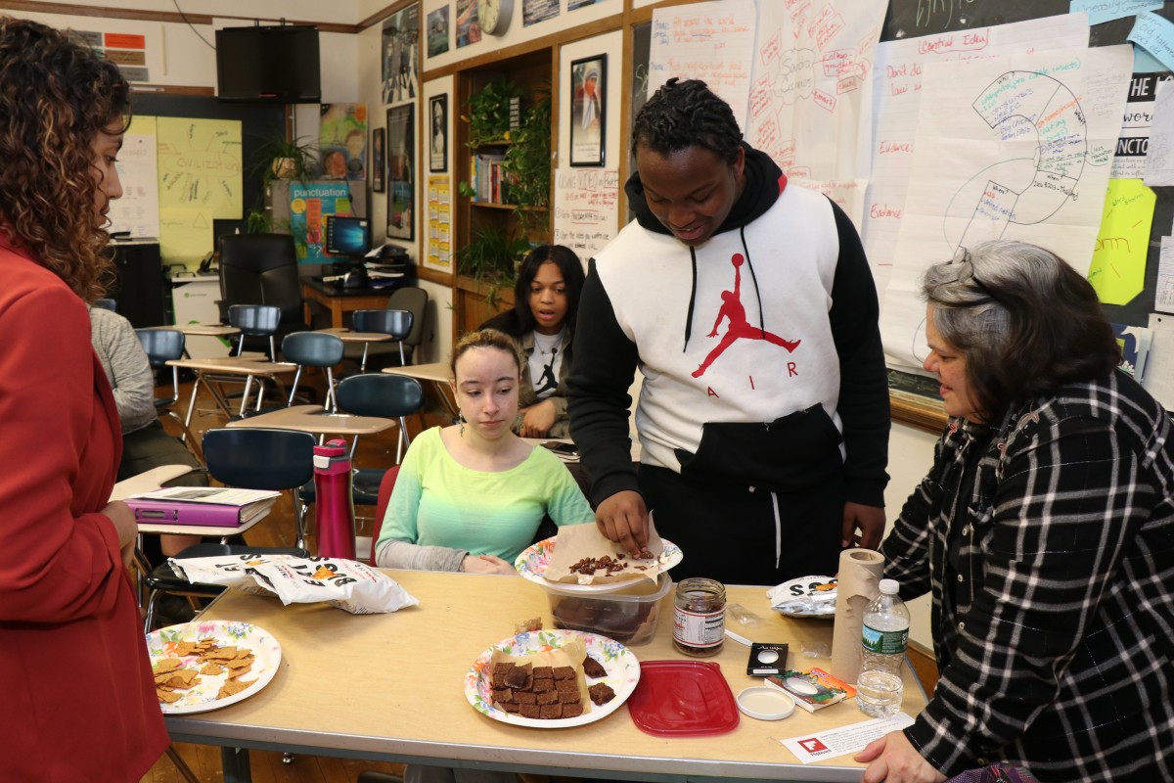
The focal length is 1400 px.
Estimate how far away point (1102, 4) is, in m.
2.88
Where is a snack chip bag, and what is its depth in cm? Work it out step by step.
Location: (303, 580)
Edges: (169, 561), (418, 601)
Span in pixels = sqrt((418 - 169)^2 + (601 - 561)^2) = 252 px
Actual span ≈ 40.5 cm
Distance = focal length * actual span / span in pixels = 1400 * 40.5 / 252 = 225.0 cm
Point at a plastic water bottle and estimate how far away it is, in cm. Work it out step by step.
Location: (882, 653)
Edges: (876, 716), (891, 578)
Span in pixels = sqrt((891 - 876)^2 + (716 - 578)^2) = 139 px
Actual span ≈ 19.6 cm
Distance = focal length * actual span / span in pixels = 1400 * 19.6 / 139 = 197.4 cm
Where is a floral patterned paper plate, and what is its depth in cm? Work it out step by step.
Location: (548, 641)
Edges: (465, 682), (639, 668)
Span in pixels = sqrt((639 - 465)^2 + (682 - 668)^2) = 175 px
Actual span ≈ 25.7 cm
Distance = focal length * actual span / span in pixels = 1400 * 25.7 / 175 = 205.6 cm
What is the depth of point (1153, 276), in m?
2.85
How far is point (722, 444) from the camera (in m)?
2.26
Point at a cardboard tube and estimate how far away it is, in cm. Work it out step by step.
Location: (852, 608)
Edges: (840, 678), (863, 549)
Span in pixels = sqrt((863 - 840)^2 + (678 - 549)^2) = 131 px
Actual span ≈ 19.1 cm
Distance = focal length * actual span / span in pixels = 1400 * 19.1 / 131 = 204.1 cm
